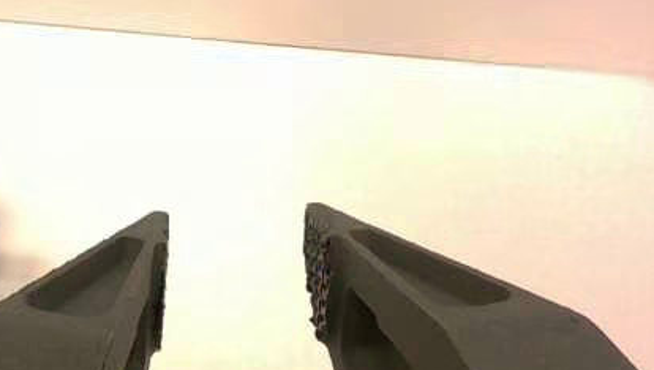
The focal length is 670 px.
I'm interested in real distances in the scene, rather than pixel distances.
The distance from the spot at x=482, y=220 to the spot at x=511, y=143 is 0.076m.
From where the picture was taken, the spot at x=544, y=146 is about 0.540m away.
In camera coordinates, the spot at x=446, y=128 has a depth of 0.543m.
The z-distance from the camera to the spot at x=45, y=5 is 0.515m.
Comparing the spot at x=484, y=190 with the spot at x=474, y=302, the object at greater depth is the spot at x=484, y=190.
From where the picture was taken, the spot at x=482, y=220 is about 0.498m away.
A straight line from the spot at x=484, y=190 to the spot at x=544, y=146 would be 0.066m long.
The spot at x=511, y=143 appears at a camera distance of 0.539m.
